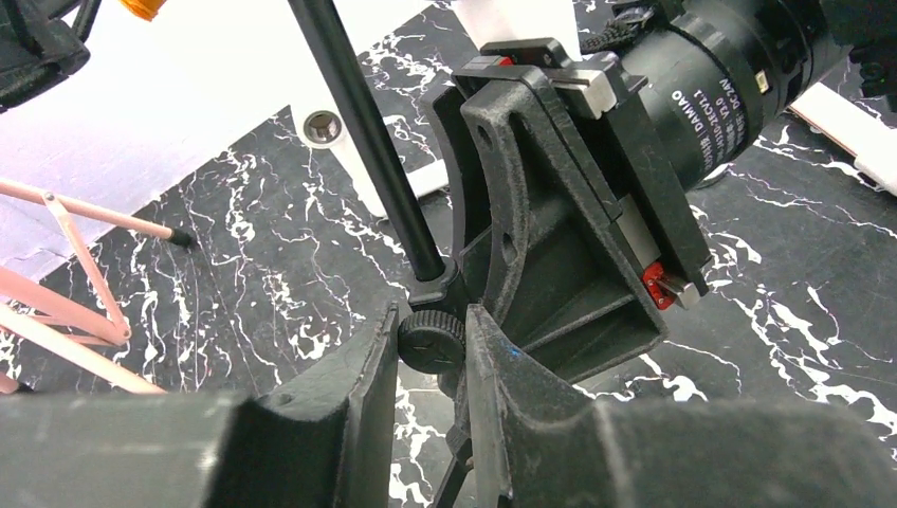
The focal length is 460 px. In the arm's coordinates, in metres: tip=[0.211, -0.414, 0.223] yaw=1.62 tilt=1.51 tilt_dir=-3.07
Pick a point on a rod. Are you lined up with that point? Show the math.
Rod: pixel (406, 211)
Spot straight below the gripper: (432, 312)
Gap right in the image ≈ 0.002 m
Gap up in the image ≈ 0.018 m
Image right, in the arm's axes = (cos(yaw), sin(yaw)) = (cos(1.62), sin(1.62)) = (-0.049, 0.999)
Image up, in the arm's axes = (-sin(yaw), cos(yaw)) = (-0.999, -0.049)
Move = gap right × image right + gap up × image up = 0.002 × (-0.049, 0.999) + 0.018 × (-0.999, -0.049) = (-0.018, 0.001) m
Goal = tip + move = (0.211, -0.414) + (-0.018, 0.001) = (0.193, -0.413) m
Distance to move = √((-0.018)² + 0.001²) = 0.018 m
Lined up (within 0.02 m)? 0.018 < 0.02, so yes
